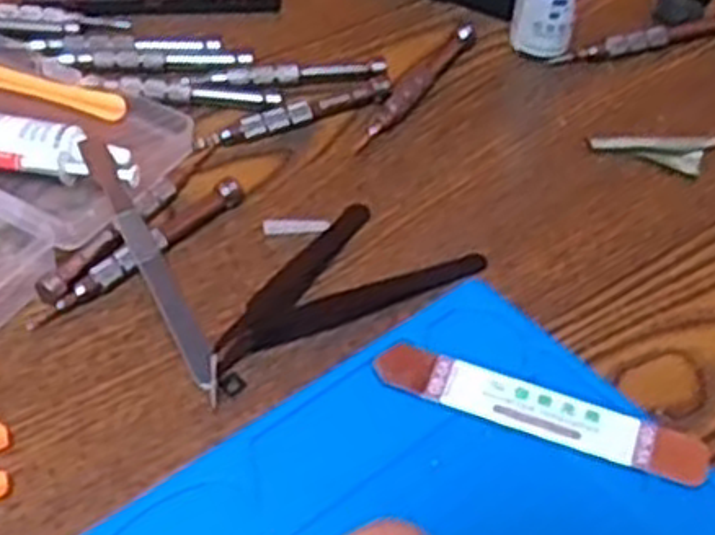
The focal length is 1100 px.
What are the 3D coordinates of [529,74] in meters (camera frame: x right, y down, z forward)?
(0.083, -0.093, 0.536)

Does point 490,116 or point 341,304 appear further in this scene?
point 490,116

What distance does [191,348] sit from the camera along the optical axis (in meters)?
0.405

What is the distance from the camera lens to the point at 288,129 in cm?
49.2

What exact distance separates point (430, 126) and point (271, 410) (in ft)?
0.563

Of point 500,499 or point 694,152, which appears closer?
point 500,499

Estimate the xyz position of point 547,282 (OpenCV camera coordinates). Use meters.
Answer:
(0.075, 0.006, 0.443)

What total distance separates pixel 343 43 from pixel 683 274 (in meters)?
0.202

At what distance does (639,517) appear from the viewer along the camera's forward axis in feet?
1.216

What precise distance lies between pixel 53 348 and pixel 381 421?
0.409 feet

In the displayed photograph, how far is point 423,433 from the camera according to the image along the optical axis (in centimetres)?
38.4

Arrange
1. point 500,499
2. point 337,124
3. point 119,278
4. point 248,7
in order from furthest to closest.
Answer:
point 248,7
point 337,124
point 119,278
point 500,499

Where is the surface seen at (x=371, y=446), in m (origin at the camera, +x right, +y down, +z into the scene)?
(0.005, 0.061, 0.379)

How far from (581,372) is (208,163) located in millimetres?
181

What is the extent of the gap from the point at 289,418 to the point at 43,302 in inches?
4.23

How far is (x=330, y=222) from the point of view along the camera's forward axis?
1.491ft

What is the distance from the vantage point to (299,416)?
386 millimetres

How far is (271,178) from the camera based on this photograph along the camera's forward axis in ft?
1.556

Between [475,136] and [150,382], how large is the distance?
19.3 centimetres

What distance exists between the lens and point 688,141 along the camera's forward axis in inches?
19.64

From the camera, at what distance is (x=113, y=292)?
42.3 centimetres

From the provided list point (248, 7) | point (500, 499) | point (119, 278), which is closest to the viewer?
point (500, 499)
